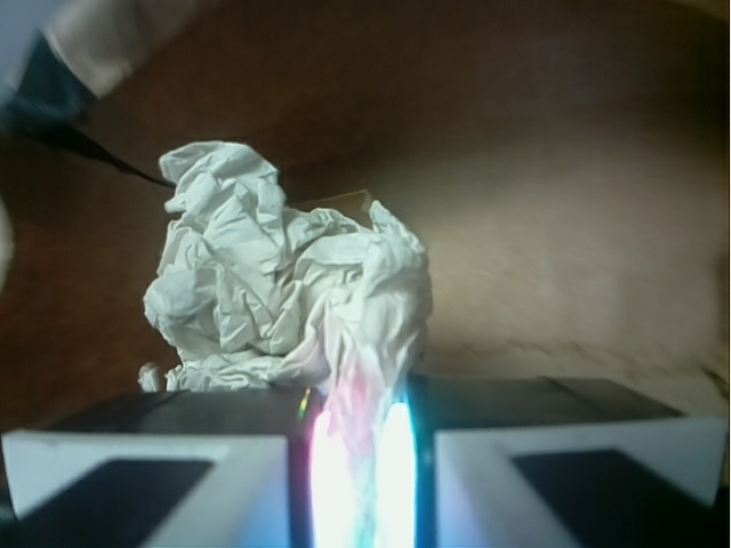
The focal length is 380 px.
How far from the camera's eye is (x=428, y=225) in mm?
144

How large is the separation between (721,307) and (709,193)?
35mm

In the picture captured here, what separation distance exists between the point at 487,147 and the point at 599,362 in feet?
0.27

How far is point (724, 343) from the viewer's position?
9.7 cm

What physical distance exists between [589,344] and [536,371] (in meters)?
0.02

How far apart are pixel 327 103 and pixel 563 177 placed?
86 mm

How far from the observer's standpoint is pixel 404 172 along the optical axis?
0.494 feet

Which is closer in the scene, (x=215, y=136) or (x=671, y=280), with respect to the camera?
(x=671, y=280)

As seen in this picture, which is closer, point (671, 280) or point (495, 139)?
point (671, 280)

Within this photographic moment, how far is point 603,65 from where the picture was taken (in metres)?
0.11

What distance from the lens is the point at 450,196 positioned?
0.467ft

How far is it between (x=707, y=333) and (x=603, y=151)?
0.07 meters

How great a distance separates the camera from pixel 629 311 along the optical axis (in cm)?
11.1

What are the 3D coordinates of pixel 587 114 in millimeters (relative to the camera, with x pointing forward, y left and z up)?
(120, -81, 55)

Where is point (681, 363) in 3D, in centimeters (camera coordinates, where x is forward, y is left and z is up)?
(10.2, -9.8, -2.5)

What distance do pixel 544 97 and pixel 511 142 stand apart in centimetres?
1.8

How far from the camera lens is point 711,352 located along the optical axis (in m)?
0.10

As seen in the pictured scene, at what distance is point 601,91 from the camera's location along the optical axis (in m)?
0.11

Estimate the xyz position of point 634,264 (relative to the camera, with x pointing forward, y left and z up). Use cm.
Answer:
(11.2, -8.9, 0.5)

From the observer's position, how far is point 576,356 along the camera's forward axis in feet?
0.38
